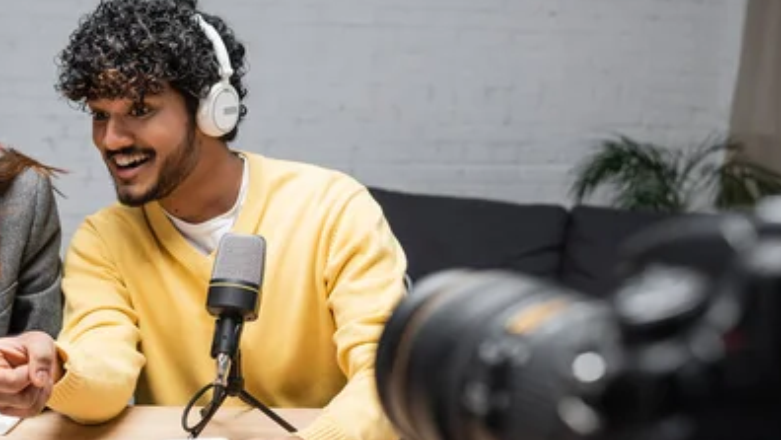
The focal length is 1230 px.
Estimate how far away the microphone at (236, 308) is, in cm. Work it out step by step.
Edge pixels: (243, 234), (224, 383)
True size across the view ≈ 17.4 cm
Apparent size = √((243 − 224)² + (383 − 234)²) = 150 px
Distance = focal length × true size ÷ apparent size = 1230 × 17.4 ÷ 150 = 142.7 cm
